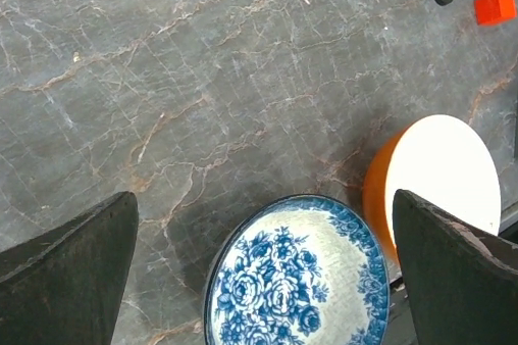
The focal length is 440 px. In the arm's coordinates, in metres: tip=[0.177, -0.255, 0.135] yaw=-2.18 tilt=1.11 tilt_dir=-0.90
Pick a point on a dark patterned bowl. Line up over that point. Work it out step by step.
Dark patterned bowl: at (296, 294)
Where the gripper would land: (156, 208)
Gap right in the image ≈ 0.089 m
Gap up in the image ≈ -0.055 m
Image right, in the arm's axes = (cos(yaw), sin(yaw)) = (cos(-2.18), sin(-2.18)) = (-0.572, -0.820)
Image up, in the arm's axes = (-sin(yaw), cos(yaw)) = (0.820, -0.572)
Move = gap right × image right + gap up × image up = 0.089 × (-0.572, -0.820) + (-0.055) × (0.820, -0.572) = (-0.096, -0.042) m
New position = tip + move = (0.177, -0.255) + (-0.096, -0.042) = (0.081, -0.297) m
Length of the move = √((-0.096)² + (-0.042)²) = 0.105 m
Lined up to begin with (within 0.02 m)? 0.105 ≥ 0.02, so no
